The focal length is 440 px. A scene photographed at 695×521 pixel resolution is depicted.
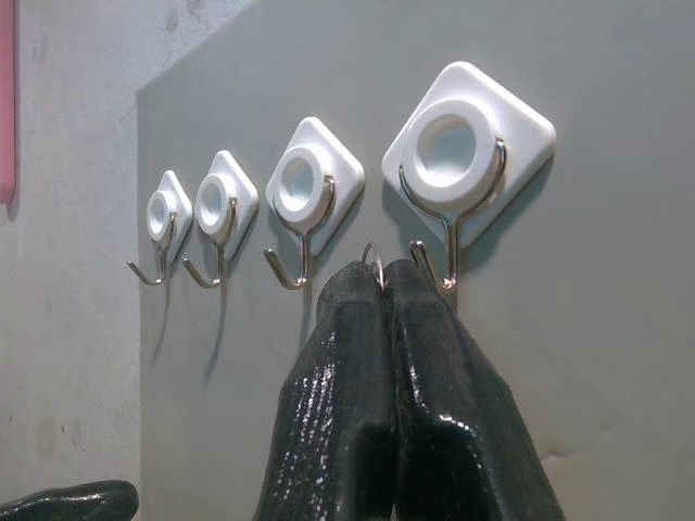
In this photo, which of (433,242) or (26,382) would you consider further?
(26,382)

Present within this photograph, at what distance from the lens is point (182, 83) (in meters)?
0.24

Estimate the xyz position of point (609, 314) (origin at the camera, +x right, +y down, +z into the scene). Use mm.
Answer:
(58, 13, 97)

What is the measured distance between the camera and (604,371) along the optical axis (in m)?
0.10

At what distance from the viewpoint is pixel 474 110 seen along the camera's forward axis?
0.11 meters

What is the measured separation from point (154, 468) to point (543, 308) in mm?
257

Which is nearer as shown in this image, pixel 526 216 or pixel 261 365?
pixel 526 216

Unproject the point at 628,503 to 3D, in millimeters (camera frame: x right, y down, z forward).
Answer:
(61, 53, 95)

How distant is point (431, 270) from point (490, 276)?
0.059 feet

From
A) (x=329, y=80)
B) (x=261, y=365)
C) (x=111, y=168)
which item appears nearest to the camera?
(x=329, y=80)

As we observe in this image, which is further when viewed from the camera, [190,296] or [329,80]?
[190,296]

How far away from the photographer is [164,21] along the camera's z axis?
0.851 feet

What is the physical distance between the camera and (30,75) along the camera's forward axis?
1.639ft

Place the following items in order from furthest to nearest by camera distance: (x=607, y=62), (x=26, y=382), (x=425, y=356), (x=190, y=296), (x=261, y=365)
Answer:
(x=26, y=382), (x=190, y=296), (x=261, y=365), (x=607, y=62), (x=425, y=356)

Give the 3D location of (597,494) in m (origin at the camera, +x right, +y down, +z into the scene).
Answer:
(0.056, 0.053, 0.099)

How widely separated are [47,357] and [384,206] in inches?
18.34

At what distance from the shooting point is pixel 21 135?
1.754 feet

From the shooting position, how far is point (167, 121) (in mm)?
249

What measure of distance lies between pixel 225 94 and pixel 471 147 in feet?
0.44

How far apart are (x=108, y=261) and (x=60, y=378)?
0.587 feet

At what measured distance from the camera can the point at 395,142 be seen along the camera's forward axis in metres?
0.14

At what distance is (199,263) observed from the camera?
22.4 centimetres

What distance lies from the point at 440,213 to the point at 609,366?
0.06 metres
